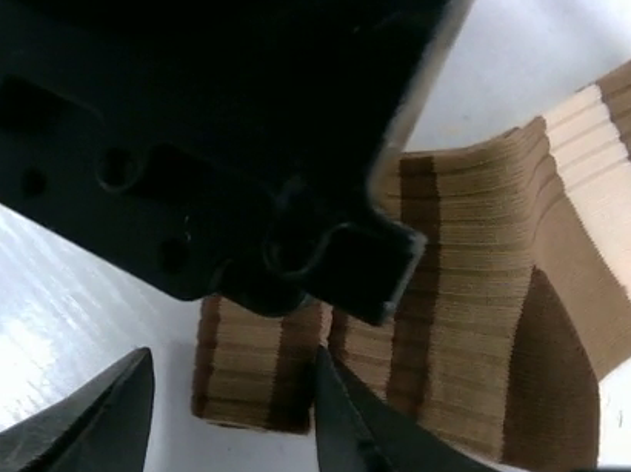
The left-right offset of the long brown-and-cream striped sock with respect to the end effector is 4.0 in to the right.
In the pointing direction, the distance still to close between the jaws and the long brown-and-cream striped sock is 1.9 in.
